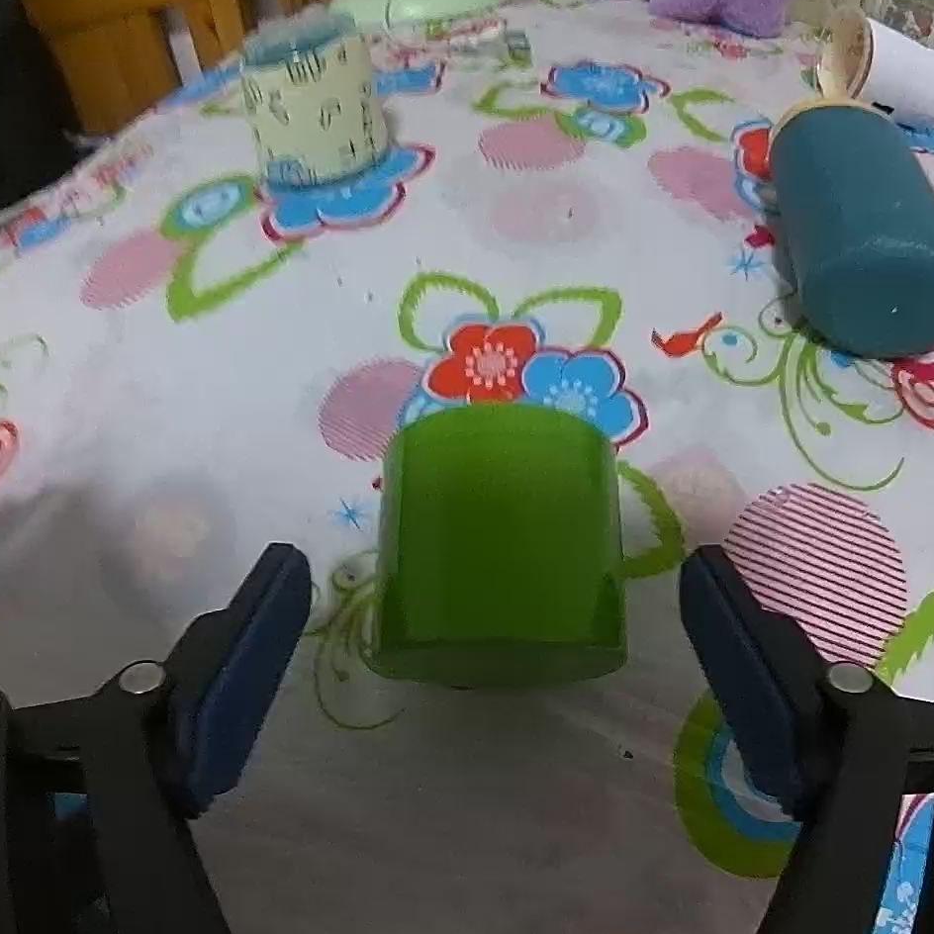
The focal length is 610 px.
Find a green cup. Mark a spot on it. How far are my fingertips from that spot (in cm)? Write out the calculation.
Where the fingertips would meet: at (499, 562), depth ≈ 12.9 cm
Green cup: at (501, 502), depth ≈ 10.8 cm
Forward = object depth - fingertip depth = 10.8 - 12.9 = -2.1 cm
Right of the fingertips ≈ 0.0 cm
Down from the fingertips ≈ -1.7 cm
Total distance = √(forward² + right² + down²) = √((-2.1)² + 0.0² + (-1.7)²) = 2.7 cm
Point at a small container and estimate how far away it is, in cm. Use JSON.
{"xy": [314, 113], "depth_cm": 23.4}
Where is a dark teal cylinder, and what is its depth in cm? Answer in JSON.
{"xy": [875, 251], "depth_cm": 15.4}
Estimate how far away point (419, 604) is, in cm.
10.1
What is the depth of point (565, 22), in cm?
42.6
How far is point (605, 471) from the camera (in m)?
0.120
